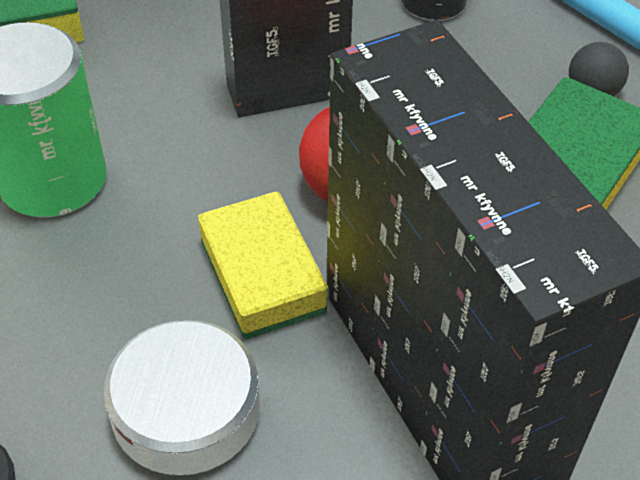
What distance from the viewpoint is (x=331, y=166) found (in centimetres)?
54.7

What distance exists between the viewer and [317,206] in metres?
0.690

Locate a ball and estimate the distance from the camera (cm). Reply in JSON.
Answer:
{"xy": [600, 67], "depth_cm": 72.5}

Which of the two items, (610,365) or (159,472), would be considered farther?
(159,472)

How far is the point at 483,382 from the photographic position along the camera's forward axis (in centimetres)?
45.7

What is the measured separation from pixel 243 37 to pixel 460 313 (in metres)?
0.310

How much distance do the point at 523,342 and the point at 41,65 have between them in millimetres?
355

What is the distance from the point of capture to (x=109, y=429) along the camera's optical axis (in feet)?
1.909

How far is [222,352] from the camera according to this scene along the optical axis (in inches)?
22.59

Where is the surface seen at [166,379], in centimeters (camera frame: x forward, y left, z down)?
(56.2, 8.5, 7.7)

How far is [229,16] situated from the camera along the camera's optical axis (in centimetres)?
67.5

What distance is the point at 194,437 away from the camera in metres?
0.540

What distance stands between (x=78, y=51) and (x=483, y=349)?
32.9 cm

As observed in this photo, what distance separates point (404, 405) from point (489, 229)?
18.3 cm

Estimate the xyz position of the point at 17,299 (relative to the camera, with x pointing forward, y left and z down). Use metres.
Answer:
(0.639, 0.190, 0.037)

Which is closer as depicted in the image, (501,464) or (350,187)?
(501,464)

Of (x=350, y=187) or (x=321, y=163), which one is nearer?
(x=350, y=187)

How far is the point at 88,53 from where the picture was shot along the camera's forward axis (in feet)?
2.586
